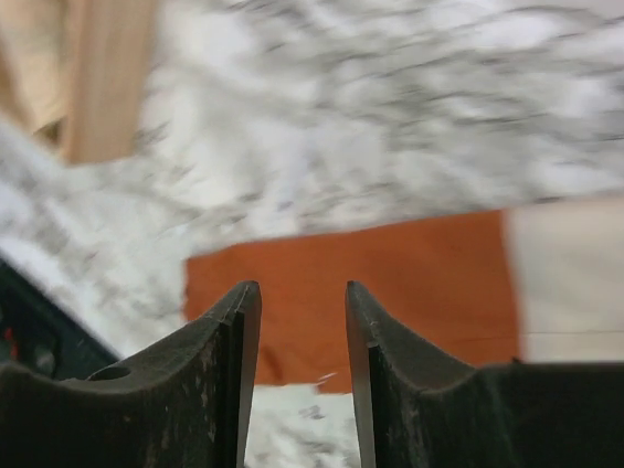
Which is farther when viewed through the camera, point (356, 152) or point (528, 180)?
point (356, 152)

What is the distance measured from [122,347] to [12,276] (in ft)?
0.524

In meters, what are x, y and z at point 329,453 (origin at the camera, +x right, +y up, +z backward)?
(0.012, -0.145, -0.285)

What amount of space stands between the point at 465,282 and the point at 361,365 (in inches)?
4.76

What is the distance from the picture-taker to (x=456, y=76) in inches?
7.28

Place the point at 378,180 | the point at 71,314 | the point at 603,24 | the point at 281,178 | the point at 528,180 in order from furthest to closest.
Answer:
the point at 71,314 → the point at 281,178 → the point at 378,180 → the point at 528,180 → the point at 603,24

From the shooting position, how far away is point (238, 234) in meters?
0.270

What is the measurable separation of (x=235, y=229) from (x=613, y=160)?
7.77 inches

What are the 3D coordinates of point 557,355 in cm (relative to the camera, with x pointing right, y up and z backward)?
(11.3, -5.6, -19.6)

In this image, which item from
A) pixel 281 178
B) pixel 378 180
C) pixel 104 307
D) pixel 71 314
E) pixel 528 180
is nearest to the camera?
pixel 528 180

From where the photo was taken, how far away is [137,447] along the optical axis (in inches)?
2.14

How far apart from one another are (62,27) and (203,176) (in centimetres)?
11.1

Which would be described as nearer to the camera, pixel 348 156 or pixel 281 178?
pixel 348 156

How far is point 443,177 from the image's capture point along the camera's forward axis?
199mm

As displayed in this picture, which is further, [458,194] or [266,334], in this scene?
[266,334]

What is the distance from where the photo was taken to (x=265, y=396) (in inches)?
11.81

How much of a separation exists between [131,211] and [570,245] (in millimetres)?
275

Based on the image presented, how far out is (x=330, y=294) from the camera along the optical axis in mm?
239

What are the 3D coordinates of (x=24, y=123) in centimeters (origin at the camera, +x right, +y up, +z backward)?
(-17.8, 6.9, -26.9)

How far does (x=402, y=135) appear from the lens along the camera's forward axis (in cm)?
20.3

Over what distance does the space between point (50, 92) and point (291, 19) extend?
0.143 meters

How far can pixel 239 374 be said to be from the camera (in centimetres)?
10.8

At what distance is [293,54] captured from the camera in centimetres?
21.9
